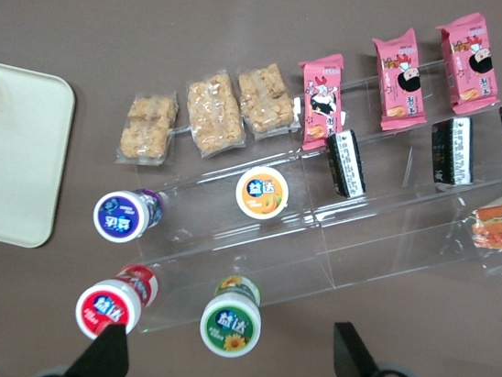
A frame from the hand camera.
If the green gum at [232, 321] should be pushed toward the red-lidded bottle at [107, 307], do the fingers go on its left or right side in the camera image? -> right
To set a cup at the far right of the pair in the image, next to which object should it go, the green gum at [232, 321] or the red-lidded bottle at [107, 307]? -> the green gum
